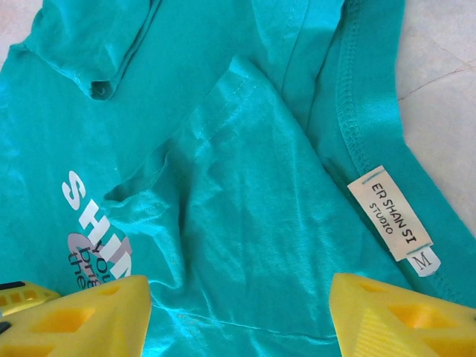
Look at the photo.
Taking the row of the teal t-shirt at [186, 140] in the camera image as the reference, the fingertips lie below it.
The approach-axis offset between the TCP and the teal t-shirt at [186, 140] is 9 cm.
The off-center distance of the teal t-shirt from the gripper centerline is 3 cm to the left.
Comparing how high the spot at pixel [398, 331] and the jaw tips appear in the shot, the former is lower.
